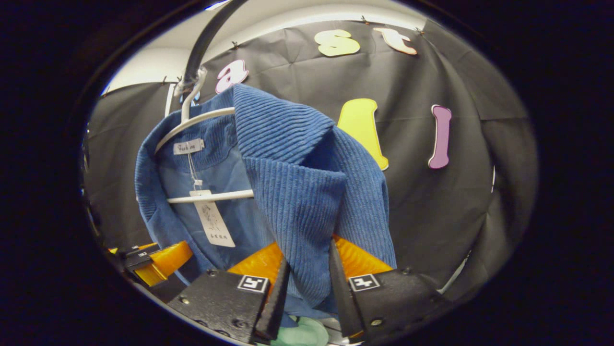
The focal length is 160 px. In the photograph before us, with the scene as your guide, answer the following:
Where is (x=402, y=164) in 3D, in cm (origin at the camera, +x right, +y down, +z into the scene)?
(33.9, -5.0, 47.6)

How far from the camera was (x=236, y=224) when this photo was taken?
0.516ft

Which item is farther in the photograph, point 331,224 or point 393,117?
point 393,117

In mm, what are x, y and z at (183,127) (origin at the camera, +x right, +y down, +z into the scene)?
(-139, -63, 120)

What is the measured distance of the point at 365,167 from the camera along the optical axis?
0.114 metres

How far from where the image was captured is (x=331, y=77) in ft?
1.560

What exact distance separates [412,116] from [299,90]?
446 millimetres

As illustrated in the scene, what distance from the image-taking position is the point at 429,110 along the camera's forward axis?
41.2 centimetres

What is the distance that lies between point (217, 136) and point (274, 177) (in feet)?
0.323

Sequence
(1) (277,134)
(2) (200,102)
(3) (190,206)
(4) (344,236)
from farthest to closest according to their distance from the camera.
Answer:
1. (2) (200,102)
2. (3) (190,206)
3. (4) (344,236)
4. (1) (277,134)

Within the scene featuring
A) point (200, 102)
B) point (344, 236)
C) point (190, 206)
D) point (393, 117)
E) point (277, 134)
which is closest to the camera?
point (277, 134)

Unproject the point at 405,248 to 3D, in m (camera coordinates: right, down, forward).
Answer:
(0.466, 0.388, 0.556)

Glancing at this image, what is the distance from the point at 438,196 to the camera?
47.8cm

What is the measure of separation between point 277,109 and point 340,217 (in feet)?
0.347

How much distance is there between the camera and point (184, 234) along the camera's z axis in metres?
0.158

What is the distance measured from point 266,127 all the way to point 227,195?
0.274ft

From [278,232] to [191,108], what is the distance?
17.8 cm

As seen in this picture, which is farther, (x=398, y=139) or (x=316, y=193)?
(x=398, y=139)

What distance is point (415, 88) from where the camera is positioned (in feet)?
1.337

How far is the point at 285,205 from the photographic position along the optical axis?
0.094m

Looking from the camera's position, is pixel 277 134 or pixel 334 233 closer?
pixel 277 134

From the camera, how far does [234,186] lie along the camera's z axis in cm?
14.6

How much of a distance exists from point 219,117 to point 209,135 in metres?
0.025
